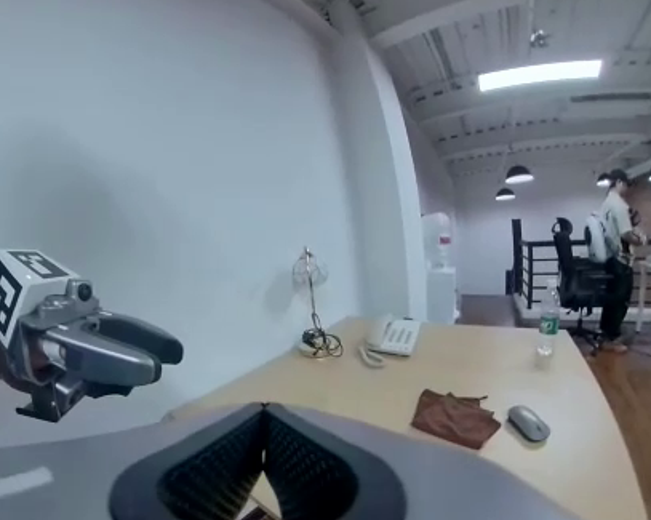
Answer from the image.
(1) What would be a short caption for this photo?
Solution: Robot gripper over an office desk
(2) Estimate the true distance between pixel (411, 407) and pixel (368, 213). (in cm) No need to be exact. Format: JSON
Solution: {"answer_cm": 116}
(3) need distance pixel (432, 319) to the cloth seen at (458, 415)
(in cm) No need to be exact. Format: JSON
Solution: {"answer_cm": 166}
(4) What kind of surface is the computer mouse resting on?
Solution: It is resting on a light wood-coloured tabletop.
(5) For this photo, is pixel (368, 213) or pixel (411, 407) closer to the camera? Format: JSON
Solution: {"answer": "pixel (411, 407)"}
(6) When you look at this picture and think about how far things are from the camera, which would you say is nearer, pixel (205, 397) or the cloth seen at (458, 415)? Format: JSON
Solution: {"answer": "cloth seen at (458, 415)"}
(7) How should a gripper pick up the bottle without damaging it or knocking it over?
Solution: Grip it gently around the middle and lift it straight up, keeping it upright.
